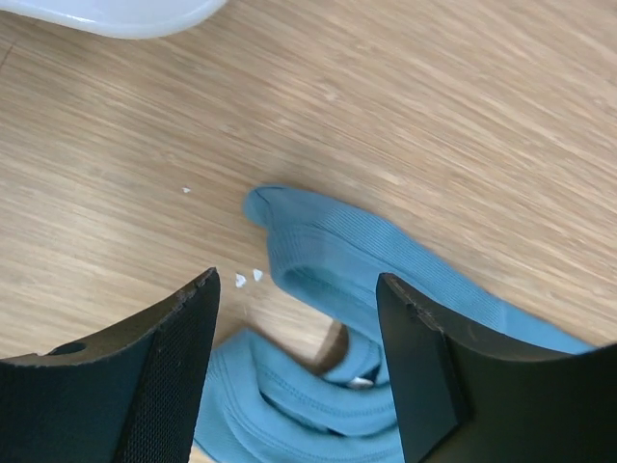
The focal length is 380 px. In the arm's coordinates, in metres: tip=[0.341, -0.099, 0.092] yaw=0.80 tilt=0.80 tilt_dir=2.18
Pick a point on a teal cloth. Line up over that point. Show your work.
Teal cloth: pixel (266, 412)
Going straight down, the gripper lands at: (280, 257)
Error right in the picture ≈ -0.008 m
Error up in the picture ≈ -0.095 m
Picture right, in the arm's axes = (cos(yaw), sin(yaw)) = (cos(0.80), sin(0.80)) = (0.697, 0.717)
Picture up, in the arm's axes = (-sin(yaw), cos(yaw)) = (-0.717, 0.697)
Move = error right × picture right + error up × picture up = -0.008 × (0.697, 0.717) + (-0.095) × (-0.717, 0.697) = (0.063, -0.072) m
Goal = tip + move = (0.341, -0.099) + (0.063, -0.072) = (0.404, -0.171) m
Length of the move = √(0.063² + (-0.072)²) = 0.096 m
Lined up before moving (within 0.02 m)? 0.096 ≥ 0.02, so no
